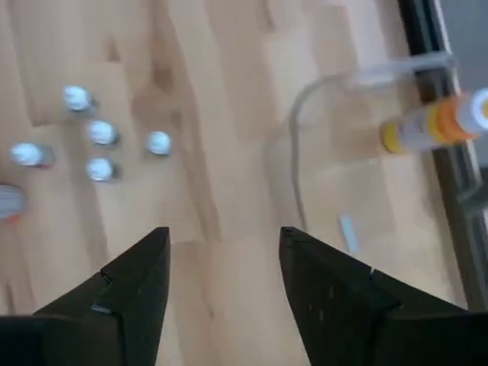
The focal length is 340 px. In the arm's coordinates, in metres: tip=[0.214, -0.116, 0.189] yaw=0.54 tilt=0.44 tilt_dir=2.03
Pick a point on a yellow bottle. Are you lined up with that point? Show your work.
Yellow bottle: at (466, 116)
Going straight down, the gripper lands at: (202, 227)
Error right in the image ~ 0.174 m
Error up in the image ~ 0.076 m
Image right, in the arm's axes = (cos(yaw), sin(yaw)) = (cos(0.54), sin(0.54)) = (0.858, 0.514)
Image up, in the arm's axes = (-sin(yaw), cos(yaw)) = (-0.514, 0.858)
Move = error right * image right + error up * image up = 0.174 * (0.858, 0.514) + 0.076 * (-0.514, 0.858) = (0.110, 0.155) m
Target = tip + move = (0.214, -0.116) + (0.110, 0.155) = (0.324, 0.039) m
Length of the move = sqrt(0.110**2 + 0.155**2) = 0.190 m
Lined up (within 0.02 m)? 0.190 >= 0.02, so no
